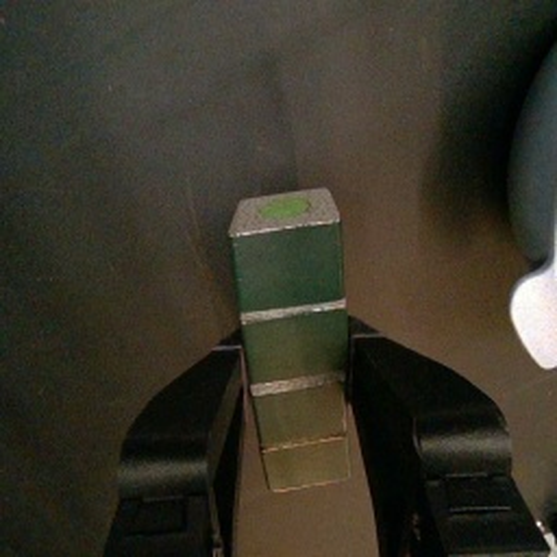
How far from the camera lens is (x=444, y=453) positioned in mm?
72

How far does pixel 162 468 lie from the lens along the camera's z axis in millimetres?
69

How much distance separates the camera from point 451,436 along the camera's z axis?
72 millimetres

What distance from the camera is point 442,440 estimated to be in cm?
7.2

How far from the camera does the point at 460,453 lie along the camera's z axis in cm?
7.2

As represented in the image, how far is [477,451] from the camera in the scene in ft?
0.238

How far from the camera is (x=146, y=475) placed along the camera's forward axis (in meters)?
0.069

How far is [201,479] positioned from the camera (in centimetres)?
6.9

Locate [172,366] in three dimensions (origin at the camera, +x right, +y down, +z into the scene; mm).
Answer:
(-54, 33, 174)

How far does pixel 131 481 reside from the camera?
6.9 cm
